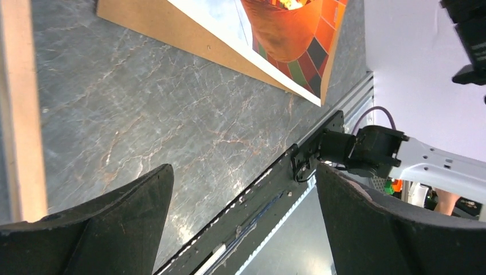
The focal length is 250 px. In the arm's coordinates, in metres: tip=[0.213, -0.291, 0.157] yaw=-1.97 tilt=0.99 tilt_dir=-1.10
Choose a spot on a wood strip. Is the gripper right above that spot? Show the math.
Wood strip: at (19, 97)
Going straight down, the gripper lands at: (143, 138)
Error right in the picture ≈ -0.090 m
Error up in the picture ≈ 0.043 m
Picture right, in the arm's axes = (cos(yaw), sin(yaw)) = (cos(-1.97), sin(-1.97)) = (-0.389, -0.921)
Picture up, in the arm's axes = (-sin(yaw), cos(yaw)) = (0.921, -0.389)
Move = error right * picture right + error up * picture up = -0.090 * (-0.389, -0.921) + 0.043 * (0.921, -0.389) = (0.075, 0.066) m
New position = tip + move = (0.213, -0.291) + (0.075, 0.066) = (0.288, -0.225) m
Distance to move = sqrt(0.075^2 + 0.066^2) = 0.100 m
Lined up (within 0.02 m)? 0.100 >= 0.02, so no
